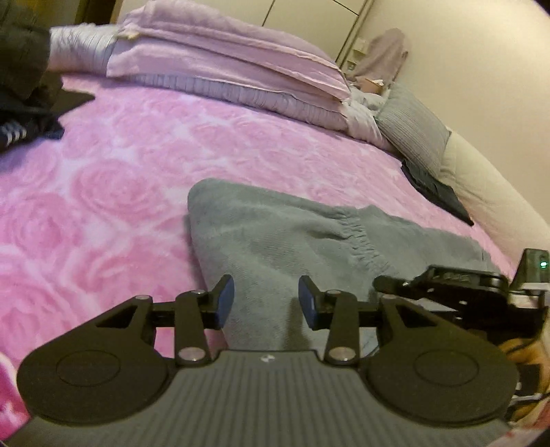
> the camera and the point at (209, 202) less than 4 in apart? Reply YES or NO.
NO
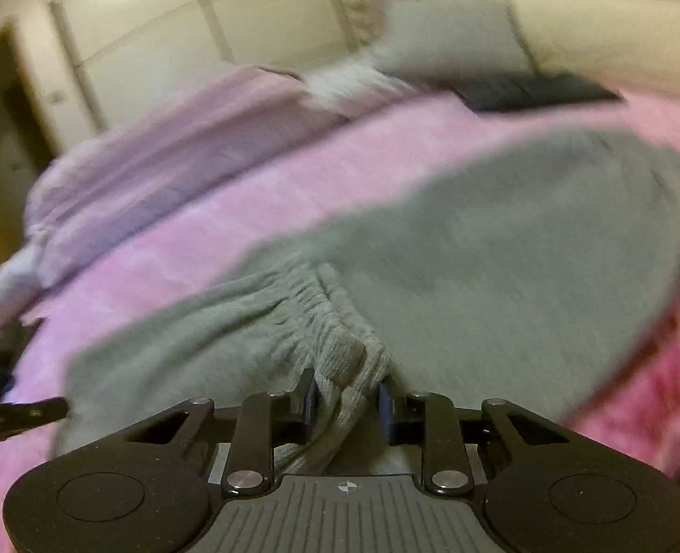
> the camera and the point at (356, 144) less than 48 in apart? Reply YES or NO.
YES
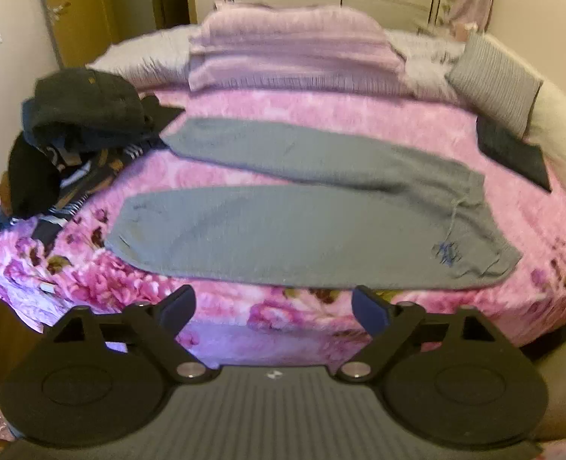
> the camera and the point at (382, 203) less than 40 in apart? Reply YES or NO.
YES
